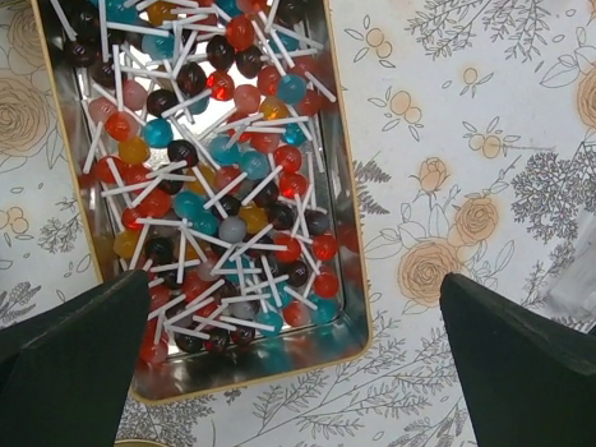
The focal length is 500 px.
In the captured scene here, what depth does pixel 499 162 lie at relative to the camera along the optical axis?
0.288m

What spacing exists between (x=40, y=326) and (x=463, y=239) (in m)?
0.244

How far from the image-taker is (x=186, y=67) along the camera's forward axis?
22.4 cm

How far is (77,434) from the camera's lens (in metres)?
0.103

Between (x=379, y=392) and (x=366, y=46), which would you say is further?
(x=379, y=392)

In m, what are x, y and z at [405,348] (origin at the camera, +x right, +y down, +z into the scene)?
(0.064, 0.074, 0.299)

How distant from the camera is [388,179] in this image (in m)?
0.278

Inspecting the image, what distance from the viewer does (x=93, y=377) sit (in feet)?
0.364

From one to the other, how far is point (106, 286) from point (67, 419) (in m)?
0.036

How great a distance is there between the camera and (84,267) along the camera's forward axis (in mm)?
257

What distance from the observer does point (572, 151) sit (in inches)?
11.62

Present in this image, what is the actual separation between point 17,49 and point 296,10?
5.23 inches

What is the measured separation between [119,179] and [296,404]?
0.535 ft

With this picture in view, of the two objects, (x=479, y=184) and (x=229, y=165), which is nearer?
(x=229, y=165)

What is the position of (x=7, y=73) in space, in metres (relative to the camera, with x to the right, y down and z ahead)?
(-0.137, -0.071, 0.234)

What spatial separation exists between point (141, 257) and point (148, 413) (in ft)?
0.310

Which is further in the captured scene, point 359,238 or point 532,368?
point 359,238

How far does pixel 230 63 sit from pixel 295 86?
34 mm

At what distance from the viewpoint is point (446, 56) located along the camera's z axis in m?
0.270

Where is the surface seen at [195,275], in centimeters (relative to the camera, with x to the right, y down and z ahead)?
(-5.2, 2.6, 25.7)

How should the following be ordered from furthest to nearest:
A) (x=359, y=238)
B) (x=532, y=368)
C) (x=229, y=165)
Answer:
(x=229, y=165)
(x=359, y=238)
(x=532, y=368)

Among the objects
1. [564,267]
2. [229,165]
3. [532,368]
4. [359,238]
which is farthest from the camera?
[564,267]

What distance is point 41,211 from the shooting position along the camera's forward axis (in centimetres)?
24.8
